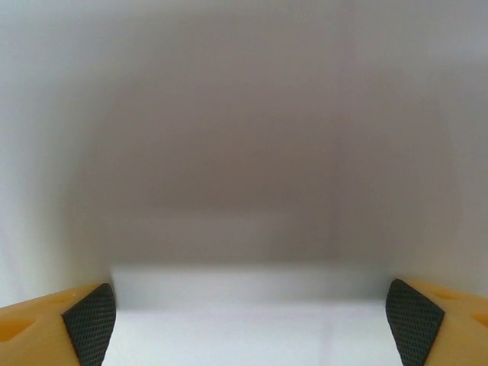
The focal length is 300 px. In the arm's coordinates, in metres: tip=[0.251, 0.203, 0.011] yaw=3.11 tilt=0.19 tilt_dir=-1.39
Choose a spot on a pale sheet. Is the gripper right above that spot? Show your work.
Pale sheet: pixel (244, 329)
Spot straight below the gripper: (250, 291)
Error right in the image ≈ -0.001 m
Error up in the image ≈ -0.016 m
Image right, in the arm's axes = (cos(yaw), sin(yaw)) = (cos(3.11), sin(3.11)) = (-1.000, 0.032)
Image up, in the arm's axes = (-sin(yaw), cos(yaw)) = (-0.032, -1.000)
Move = error right × image right + error up × image up = -0.001 × (-1.000, 0.032) + (-0.016) × (-0.032, -1.000) = (0.002, 0.016) m
Goal = tip + move = (0.251, 0.203) + (0.002, 0.016) = (0.253, 0.219) m
Distance to move = √(0.002² + 0.016²) = 0.016 m
Lined up (within 0.02 m)? 0.016 < 0.02, so yes
